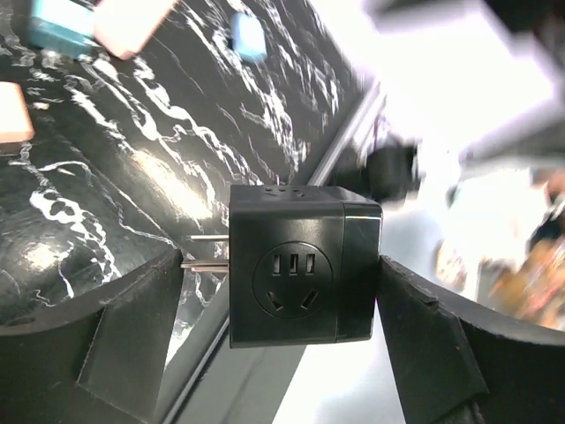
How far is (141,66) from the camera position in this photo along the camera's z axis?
0.391m

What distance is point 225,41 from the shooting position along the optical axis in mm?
481

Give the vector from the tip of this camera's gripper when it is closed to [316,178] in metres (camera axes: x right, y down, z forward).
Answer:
(0.055, -0.078, 0.412)

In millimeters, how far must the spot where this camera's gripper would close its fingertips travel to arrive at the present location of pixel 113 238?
254

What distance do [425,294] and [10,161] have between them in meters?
0.347

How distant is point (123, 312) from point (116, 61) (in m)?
0.369

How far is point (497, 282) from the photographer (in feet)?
3.353

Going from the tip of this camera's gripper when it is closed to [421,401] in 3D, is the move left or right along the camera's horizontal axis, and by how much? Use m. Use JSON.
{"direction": "right", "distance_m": 0.042}

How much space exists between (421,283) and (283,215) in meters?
0.051

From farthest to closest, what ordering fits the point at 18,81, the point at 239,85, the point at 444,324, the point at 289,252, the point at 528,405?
1. the point at 239,85
2. the point at 18,81
3. the point at 289,252
4. the point at 444,324
5. the point at 528,405

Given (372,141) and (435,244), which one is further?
(435,244)

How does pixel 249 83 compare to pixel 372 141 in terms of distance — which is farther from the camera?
pixel 372 141

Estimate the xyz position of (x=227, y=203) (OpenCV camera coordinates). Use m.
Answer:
(-0.072, -0.015, 0.437)

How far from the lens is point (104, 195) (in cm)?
34.1

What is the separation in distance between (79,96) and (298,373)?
41.9 cm

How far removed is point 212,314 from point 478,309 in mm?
356

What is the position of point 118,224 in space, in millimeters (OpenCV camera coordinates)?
(-167, 10, 346)

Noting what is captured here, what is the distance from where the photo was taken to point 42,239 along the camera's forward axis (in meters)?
0.301

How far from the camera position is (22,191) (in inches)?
11.68

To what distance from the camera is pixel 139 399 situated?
0.103 metres

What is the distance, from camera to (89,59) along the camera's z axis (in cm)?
35.3

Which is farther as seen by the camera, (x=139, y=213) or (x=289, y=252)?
(x=139, y=213)

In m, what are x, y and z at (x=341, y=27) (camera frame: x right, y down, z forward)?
(0.116, -0.378, 0.689)

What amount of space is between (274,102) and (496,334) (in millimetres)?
503

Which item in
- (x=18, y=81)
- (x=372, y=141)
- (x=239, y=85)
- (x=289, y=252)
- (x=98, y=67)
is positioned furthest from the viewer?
(x=372, y=141)

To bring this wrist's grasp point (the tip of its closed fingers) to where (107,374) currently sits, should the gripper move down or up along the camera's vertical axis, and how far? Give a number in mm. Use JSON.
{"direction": "down", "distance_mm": 19}

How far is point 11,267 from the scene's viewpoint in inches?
11.14
